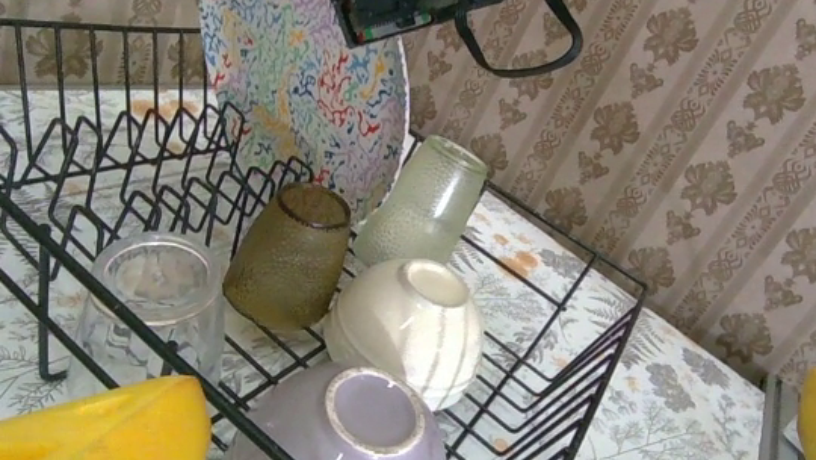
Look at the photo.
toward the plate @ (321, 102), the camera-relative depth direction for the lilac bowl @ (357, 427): farther
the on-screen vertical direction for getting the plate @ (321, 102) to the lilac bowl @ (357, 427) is down
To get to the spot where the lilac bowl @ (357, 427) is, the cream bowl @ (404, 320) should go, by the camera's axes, 0.8 centimeters to the left, 2.8 centimeters down and 9.8 centimeters back.
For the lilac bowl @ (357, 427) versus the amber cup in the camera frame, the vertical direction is down.
